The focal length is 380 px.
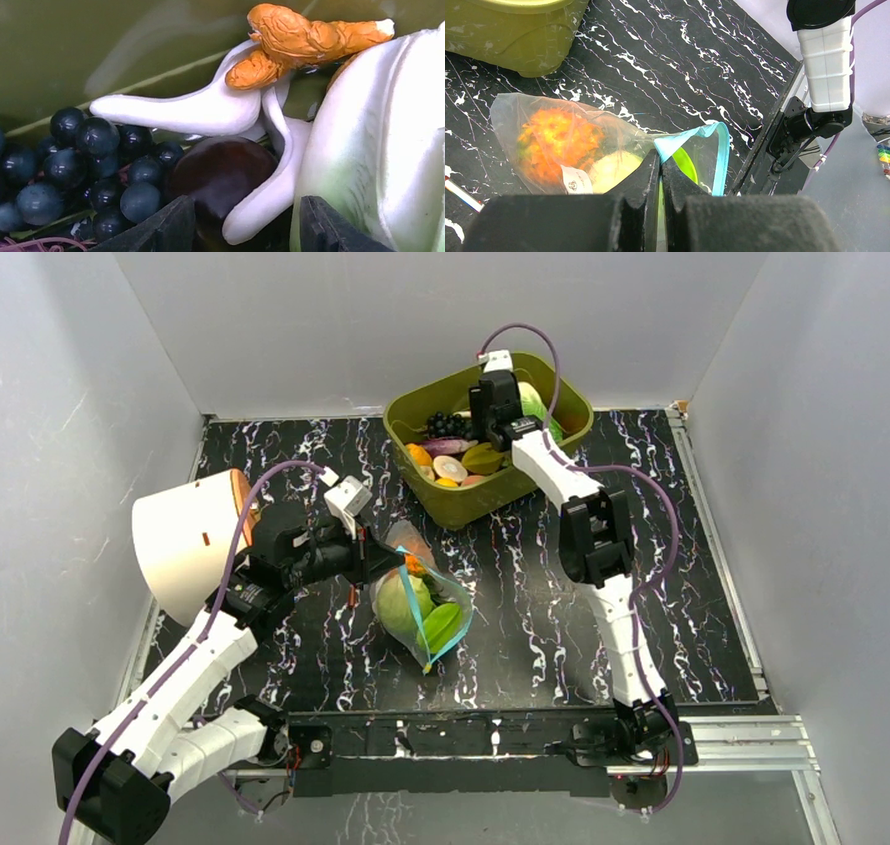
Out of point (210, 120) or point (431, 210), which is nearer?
point (431, 210)

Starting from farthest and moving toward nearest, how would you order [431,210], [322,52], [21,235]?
[21,235] → [322,52] → [431,210]

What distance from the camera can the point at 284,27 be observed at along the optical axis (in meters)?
0.152

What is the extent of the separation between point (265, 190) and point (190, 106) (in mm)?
56

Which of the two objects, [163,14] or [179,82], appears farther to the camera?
[179,82]

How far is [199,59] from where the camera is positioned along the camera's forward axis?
0.195 m

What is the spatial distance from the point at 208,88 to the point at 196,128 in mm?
20

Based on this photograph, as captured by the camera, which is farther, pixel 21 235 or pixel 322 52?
pixel 21 235

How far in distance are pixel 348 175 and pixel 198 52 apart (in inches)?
3.84

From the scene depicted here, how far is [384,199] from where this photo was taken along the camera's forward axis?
11.5 centimetres

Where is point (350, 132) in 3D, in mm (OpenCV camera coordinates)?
(47, 2, 135)

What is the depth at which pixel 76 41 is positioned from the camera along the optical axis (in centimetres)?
15.5

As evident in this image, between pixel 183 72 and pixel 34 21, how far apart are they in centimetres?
7.4

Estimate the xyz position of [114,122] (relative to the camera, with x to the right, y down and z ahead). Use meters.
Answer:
(-0.051, -0.001, 0.190)

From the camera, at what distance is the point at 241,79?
17.6 cm

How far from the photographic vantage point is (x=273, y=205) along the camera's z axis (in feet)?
0.515

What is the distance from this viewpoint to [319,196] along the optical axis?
132mm

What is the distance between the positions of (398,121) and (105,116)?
0.429 feet

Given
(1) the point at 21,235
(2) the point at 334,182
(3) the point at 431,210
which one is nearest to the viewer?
(3) the point at 431,210

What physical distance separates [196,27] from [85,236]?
109 millimetres

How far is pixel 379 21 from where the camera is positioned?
0.187 metres

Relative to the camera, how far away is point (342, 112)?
13.9 centimetres

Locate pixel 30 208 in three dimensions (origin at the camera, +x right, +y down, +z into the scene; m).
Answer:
(-0.080, 0.035, 0.165)
